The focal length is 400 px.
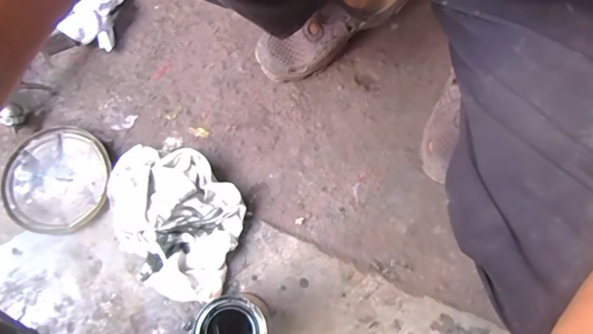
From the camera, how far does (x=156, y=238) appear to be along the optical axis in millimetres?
530

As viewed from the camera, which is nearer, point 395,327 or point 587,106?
point 587,106

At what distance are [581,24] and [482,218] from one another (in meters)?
0.180

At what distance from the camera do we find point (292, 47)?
62.2 cm

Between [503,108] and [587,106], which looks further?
[503,108]

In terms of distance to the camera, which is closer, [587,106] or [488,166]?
[587,106]

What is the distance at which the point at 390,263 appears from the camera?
1.823ft

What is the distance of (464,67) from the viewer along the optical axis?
0.388 meters

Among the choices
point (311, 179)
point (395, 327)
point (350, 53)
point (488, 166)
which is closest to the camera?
point (488, 166)

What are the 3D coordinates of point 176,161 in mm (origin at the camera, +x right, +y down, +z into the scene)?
(-169, -8, 566)

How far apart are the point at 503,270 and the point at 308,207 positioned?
0.332 metres

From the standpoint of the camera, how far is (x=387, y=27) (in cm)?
67.9

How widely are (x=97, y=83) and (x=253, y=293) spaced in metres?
0.404

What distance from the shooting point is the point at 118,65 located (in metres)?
0.645

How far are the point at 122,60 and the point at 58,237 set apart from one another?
29.0 centimetres

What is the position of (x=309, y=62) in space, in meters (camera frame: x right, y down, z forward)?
(0.019, -0.161, 0.623)

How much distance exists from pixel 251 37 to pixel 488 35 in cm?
39.9

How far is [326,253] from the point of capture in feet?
1.820

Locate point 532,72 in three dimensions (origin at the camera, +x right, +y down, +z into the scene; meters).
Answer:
(0.187, -0.075, 0.324)

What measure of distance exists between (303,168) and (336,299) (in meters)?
0.192

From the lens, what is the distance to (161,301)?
1.749 feet

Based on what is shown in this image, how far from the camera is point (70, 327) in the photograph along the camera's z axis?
526 millimetres

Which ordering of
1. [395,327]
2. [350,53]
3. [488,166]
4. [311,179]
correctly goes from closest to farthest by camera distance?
[488,166]
[395,327]
[311,179]
[350,53]
